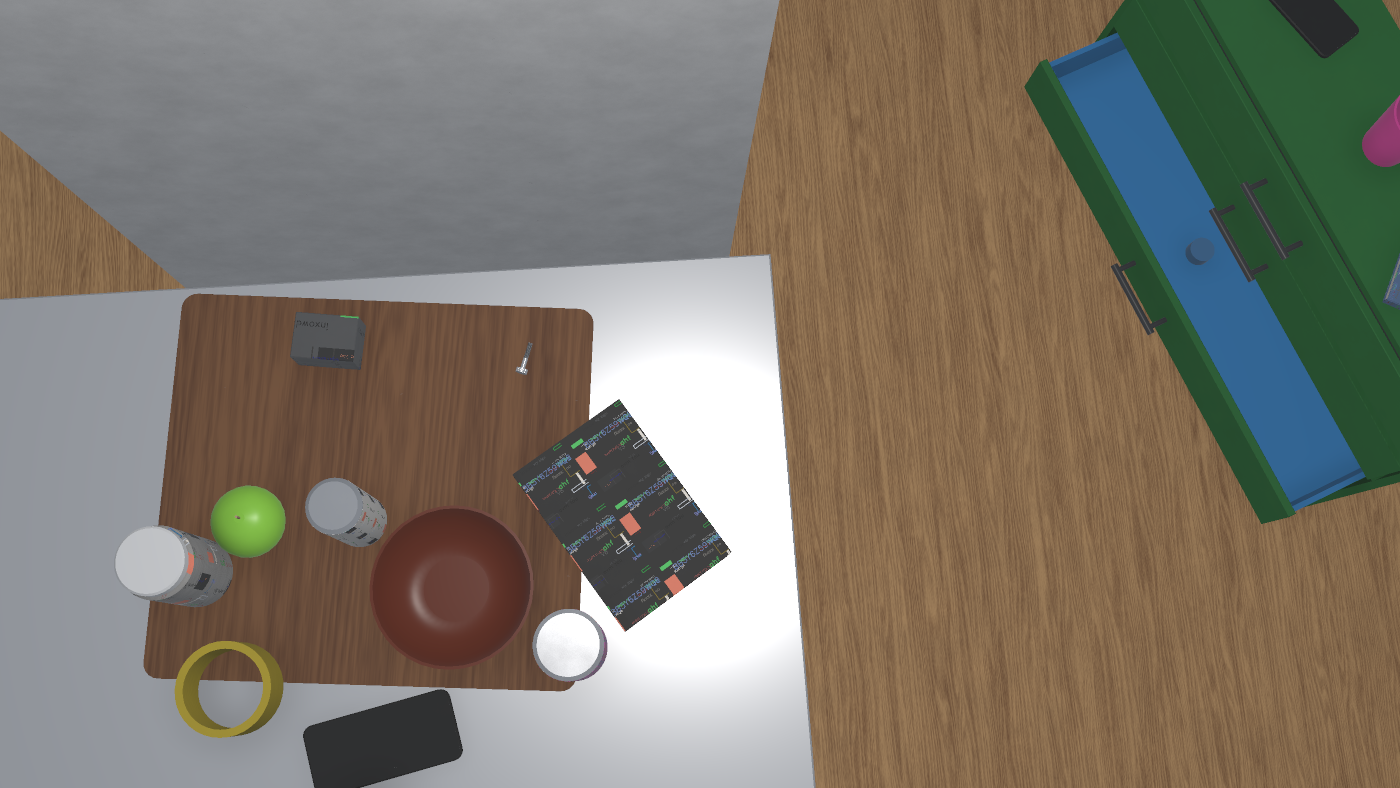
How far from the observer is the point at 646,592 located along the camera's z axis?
1.412 metres

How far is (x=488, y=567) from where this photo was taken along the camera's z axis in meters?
1.430

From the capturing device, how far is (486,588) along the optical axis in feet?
4.678

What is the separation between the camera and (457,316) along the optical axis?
1.484 m

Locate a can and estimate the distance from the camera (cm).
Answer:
(569, 645), 130.2 cm

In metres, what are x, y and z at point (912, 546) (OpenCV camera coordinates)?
(0.346, 0.249, 2.307)

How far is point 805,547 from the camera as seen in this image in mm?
2300

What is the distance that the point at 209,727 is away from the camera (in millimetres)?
1352

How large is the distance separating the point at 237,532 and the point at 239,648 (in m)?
0.111

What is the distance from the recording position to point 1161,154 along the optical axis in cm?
221.0

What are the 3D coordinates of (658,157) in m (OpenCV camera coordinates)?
(-0.052, -0.296, 1.772)

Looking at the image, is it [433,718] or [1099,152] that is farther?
[1099,152]

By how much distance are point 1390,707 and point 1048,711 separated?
55.8 cm

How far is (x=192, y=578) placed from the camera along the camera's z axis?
4.268 feet

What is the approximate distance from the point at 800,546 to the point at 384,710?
3.360ft

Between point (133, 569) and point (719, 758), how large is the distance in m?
0.582

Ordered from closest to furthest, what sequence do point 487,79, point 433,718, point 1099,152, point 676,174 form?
1. point 433,718
2. point 487,79
3. point 676,174
4. point 1099,152

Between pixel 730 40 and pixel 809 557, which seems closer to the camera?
pixel 730 40

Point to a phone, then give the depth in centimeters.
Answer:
[383, 742], 138.9 centimeters
